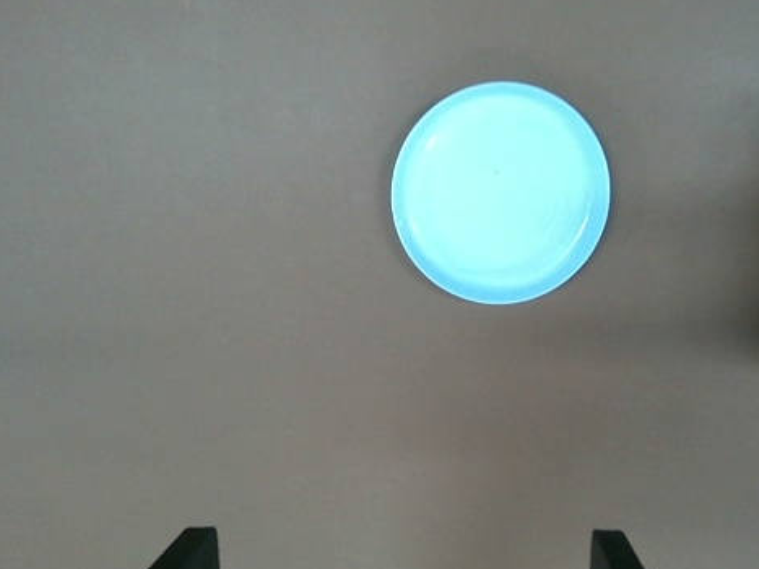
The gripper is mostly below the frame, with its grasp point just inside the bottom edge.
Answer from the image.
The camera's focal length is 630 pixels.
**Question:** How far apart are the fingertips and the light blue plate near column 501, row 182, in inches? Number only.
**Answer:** 16.9

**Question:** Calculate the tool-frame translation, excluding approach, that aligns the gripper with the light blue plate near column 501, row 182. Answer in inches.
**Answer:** right 2.3, then up 6.0

